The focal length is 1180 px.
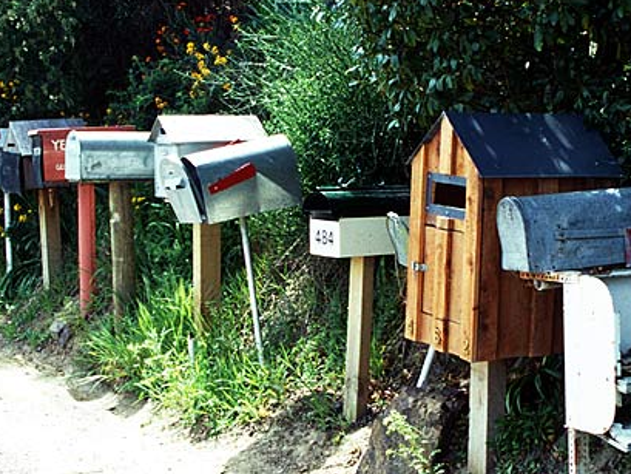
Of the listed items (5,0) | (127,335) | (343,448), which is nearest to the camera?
(343,448)

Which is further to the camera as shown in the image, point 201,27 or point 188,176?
point 201,27

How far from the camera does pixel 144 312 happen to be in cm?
762

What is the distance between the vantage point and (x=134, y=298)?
8221mm

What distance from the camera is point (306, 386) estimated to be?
21.0 feet

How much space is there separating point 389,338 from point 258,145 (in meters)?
1.30

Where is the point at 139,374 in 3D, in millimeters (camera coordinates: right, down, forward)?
(-1082, 848, 7306)

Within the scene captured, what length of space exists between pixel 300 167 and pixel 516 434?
2771mm

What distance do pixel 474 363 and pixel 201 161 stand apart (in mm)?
2228

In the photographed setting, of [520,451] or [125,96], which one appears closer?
[520,451]

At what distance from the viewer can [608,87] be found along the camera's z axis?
5.25 meters

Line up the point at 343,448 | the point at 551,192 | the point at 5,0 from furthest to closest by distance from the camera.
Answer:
the point at 5,0 > the point at 343,448 > the point at 551,192

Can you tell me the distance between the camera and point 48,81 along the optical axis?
10.1 m

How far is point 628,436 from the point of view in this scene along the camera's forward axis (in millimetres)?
4052

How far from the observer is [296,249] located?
729cm

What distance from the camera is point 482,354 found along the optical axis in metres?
4.81

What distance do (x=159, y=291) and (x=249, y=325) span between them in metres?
1.00

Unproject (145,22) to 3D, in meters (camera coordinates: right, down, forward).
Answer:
(-1.50, -1.90, 10.62)

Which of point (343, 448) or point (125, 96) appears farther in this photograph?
point (125, 96)

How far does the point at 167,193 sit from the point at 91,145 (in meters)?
0.98

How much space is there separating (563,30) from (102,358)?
3.88 meters

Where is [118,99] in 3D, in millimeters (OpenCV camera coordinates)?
(-1680, -1170, 10196)

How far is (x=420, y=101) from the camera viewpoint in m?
5.47
